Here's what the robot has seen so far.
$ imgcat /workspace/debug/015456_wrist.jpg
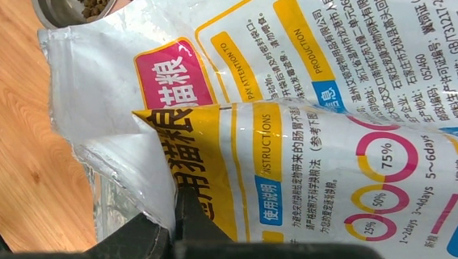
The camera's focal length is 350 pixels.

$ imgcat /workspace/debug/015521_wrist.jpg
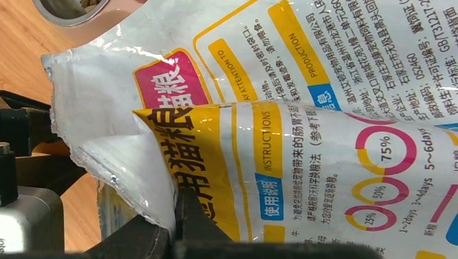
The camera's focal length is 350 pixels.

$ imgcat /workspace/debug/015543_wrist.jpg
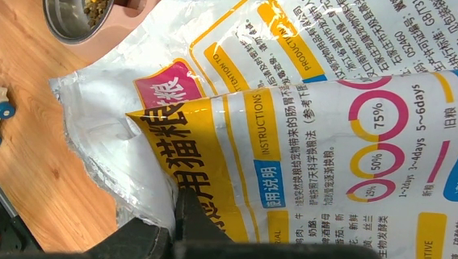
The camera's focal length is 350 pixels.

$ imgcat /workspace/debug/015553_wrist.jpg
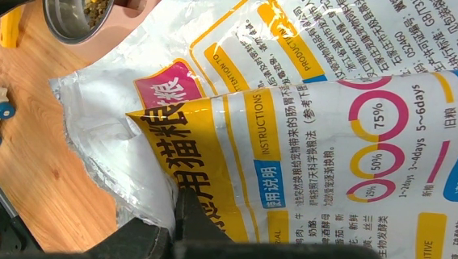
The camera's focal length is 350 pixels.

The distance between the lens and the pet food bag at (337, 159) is 13.0 centimetres.
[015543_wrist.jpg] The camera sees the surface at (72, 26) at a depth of 42.9 centimetres.
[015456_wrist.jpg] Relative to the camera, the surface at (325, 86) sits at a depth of 14.4 centimetres.
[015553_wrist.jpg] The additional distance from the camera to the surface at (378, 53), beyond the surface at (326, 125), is 2.1 centimetres.
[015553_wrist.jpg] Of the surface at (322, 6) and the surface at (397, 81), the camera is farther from the surface at (322, 6).
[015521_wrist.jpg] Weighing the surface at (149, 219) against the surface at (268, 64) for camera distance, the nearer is the surface at (149, 219).
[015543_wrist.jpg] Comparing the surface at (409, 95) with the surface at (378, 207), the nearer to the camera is the surface at (409, 95).
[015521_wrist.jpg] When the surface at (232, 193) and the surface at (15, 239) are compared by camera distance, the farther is the surface at (232, 193).
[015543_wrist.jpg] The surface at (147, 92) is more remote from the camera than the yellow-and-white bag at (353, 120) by 2.2 centimetres.
